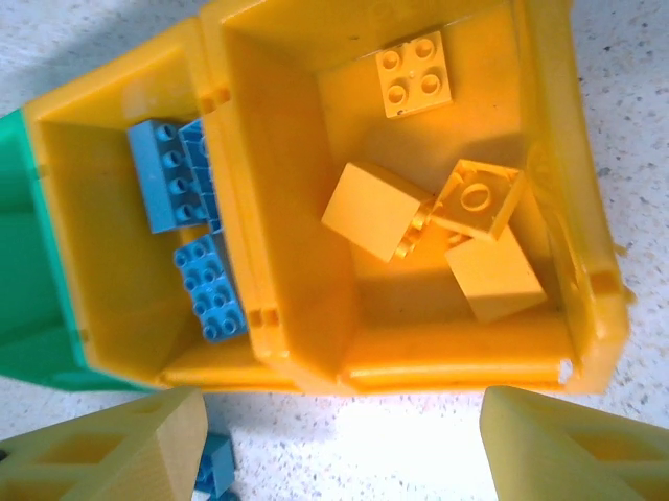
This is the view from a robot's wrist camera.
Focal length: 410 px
### Would nudging the yellow square lego at x=377, y=209 leftward in the camera's view give it more room from the blue lego at x=172, y=204?
no

### Were the wrist camera rolled upside down about its lens axis, would the blue lego at x=172, y=204 show up to the left or right of the yellow square lego at x=377, y=209?
right

### If you push the green container at x=40, y=347 toward the centre of the photo, on which side of it are you, right or left?
left

### Swinging the camera right or left: which one points it more at the green container at x=40, y=347?
left

